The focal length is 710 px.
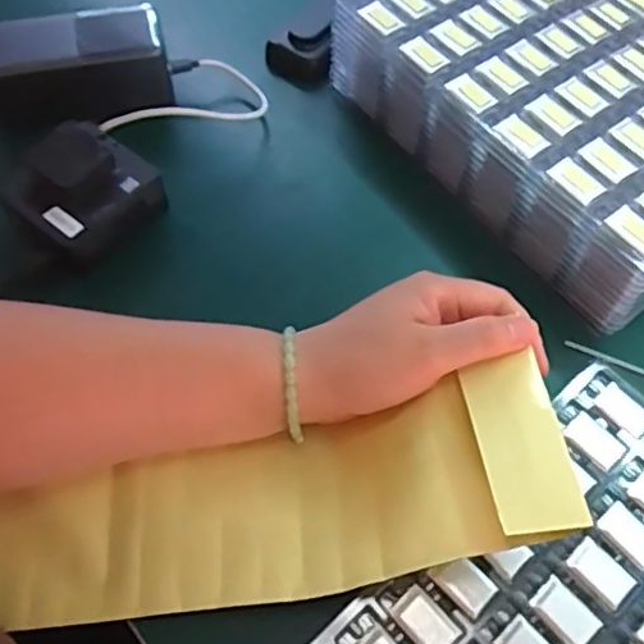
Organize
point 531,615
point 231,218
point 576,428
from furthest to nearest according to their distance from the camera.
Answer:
point 231,218
point 576,428
point 531,615

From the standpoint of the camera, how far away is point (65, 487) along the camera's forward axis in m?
0.380

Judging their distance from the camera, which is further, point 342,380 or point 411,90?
point 411,90

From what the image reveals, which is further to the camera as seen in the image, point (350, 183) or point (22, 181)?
point (350, 183)

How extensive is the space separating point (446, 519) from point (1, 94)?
40.2cm

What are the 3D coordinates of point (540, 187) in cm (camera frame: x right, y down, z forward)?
(12.7, -7.8, 40.7)

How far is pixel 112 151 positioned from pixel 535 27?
0.933 feet

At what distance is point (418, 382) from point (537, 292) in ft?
0.452

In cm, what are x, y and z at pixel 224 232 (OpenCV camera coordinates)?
(-6.6, -6.1, 48.2)

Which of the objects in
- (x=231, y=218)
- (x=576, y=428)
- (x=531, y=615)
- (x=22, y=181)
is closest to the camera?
(x=531, y=615)

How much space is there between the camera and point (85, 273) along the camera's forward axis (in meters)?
0.444

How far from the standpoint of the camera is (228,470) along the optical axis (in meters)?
0.385

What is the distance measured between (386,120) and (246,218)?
0.120m

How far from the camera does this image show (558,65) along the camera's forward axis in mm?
440

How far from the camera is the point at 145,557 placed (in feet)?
1.176

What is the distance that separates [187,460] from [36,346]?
99mm

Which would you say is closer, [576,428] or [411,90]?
[576,428]

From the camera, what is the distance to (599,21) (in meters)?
0.464

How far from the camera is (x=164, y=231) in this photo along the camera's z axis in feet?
1.531

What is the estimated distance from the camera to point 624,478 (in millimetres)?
379

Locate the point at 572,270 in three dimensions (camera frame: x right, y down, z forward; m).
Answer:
(0.150, -0.031, 0.423)

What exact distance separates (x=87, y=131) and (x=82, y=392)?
172mm

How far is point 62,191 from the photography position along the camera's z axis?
427 mm
